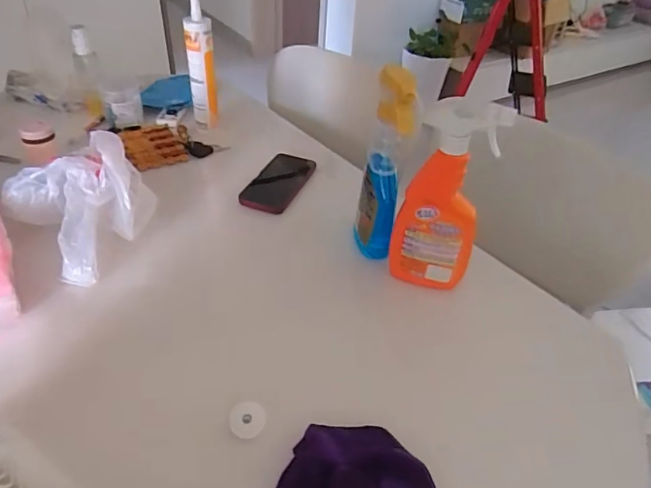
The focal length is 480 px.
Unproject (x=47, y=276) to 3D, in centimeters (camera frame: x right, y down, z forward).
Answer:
(-39.6, 4.6, 68.6)

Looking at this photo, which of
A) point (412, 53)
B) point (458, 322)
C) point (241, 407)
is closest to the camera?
point (241, 407)

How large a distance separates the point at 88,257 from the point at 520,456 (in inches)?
22.30

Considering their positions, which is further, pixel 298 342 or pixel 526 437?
pixel 298 342

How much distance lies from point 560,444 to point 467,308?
0.634ft

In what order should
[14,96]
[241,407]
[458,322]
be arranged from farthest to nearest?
[14,96]
[458,322]
[241,407]

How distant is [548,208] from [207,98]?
0.66m

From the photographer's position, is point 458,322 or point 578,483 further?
point 458,322

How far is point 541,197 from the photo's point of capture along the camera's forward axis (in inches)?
32.53

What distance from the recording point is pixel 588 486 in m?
0.49

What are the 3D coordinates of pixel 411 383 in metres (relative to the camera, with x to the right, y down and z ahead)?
(0.105, 0.170, 0.588)

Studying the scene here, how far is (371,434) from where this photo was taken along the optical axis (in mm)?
482

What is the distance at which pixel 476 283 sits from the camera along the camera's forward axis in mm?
672

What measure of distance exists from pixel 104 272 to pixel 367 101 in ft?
2.50

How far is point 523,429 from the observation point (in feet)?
1.76

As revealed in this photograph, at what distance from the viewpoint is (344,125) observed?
1228 millimetres

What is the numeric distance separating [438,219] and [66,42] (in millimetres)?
1449

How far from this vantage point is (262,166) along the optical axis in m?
0.89

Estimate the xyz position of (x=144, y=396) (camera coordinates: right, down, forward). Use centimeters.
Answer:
(-20.6, 17.3, 54.7)

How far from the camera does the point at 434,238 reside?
2.019 feet

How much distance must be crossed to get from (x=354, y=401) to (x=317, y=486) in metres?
0.15

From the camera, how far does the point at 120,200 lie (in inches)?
26.19

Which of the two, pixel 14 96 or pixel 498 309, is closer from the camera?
pixel 498 309
